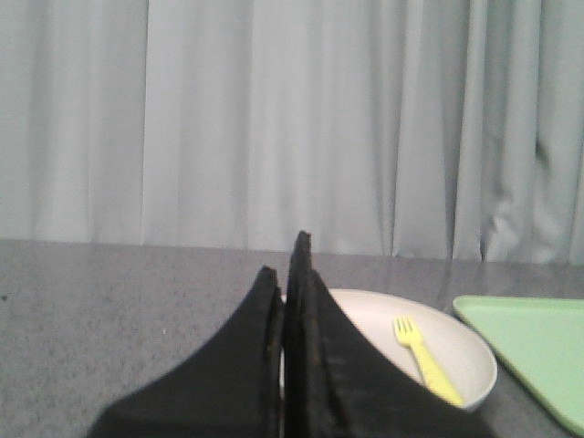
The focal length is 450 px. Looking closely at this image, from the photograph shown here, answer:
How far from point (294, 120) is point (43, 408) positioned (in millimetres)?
550

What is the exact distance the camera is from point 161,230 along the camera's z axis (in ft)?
2.564

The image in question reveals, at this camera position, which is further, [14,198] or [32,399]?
[14,198]

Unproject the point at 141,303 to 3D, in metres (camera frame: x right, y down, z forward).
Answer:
(-0.180, 0.125, 0.537)

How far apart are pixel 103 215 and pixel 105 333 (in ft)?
1.190

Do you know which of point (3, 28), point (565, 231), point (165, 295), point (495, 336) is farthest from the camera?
point (565, 231)

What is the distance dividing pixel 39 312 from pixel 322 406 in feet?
1.717

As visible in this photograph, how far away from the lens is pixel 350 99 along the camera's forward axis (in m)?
0.762

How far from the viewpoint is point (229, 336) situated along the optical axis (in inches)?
3.32

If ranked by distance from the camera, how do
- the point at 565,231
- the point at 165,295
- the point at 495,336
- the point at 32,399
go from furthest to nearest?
1. the point at 565,231
2. the point at 165,295
3. the point at 495,336
4. the point at 32,399

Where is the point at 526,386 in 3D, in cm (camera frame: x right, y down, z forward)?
(20.6, 16.5, 39.7)

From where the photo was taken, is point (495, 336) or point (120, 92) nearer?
point (495, 336)

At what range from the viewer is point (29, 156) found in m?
0.759

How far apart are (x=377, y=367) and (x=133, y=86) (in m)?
0.757

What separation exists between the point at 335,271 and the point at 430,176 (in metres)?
0.241

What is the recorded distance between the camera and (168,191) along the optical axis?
772 mm

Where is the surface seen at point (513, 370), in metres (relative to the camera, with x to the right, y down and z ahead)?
(0.205, 0.159, 0.420)

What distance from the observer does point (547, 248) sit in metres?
0.817

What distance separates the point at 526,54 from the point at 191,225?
63.6cm

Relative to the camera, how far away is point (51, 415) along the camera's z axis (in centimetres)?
32.7

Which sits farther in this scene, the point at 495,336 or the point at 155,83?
the point at 155,83

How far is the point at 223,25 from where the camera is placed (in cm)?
74.1

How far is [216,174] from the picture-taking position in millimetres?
772
